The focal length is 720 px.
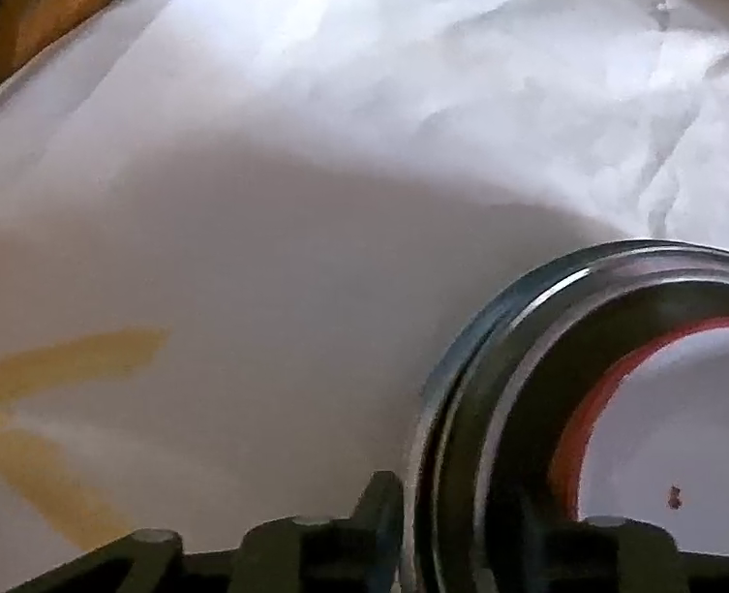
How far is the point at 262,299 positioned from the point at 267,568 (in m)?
0.129

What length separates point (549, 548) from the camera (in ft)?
0.339

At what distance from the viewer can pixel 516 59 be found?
0.860ft

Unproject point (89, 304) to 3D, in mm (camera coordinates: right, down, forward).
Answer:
(-80, 2, 200)

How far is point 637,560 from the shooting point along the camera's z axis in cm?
8.6

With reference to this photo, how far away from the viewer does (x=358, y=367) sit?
20.8 centimetres

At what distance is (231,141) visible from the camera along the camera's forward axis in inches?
9.04

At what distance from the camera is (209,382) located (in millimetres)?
200

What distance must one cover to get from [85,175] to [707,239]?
21.2 centimetres

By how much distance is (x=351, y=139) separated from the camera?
9.42 inches

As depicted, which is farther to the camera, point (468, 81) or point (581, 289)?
point (468, 81)

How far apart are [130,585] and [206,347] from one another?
0.405 ft

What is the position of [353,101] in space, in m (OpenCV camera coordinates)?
(-0.005, -0.067, 0.245)

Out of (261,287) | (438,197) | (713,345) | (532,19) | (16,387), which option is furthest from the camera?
(532,19)

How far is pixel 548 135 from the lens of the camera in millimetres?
251

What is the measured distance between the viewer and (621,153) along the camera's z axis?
0.252 meters

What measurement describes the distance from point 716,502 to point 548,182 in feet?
0.419

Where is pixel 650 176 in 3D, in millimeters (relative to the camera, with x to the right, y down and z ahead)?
(104, -45, 251)

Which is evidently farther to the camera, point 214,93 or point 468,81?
point 468,81

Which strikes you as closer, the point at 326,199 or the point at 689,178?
the point at 326,199

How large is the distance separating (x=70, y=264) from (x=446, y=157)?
0.414 feet

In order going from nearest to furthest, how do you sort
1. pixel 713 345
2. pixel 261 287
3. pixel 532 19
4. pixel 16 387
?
pixel 713 345 < pixel 16 387 < pixel 261 287 < pixel 532 19

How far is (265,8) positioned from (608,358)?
16.8 cm
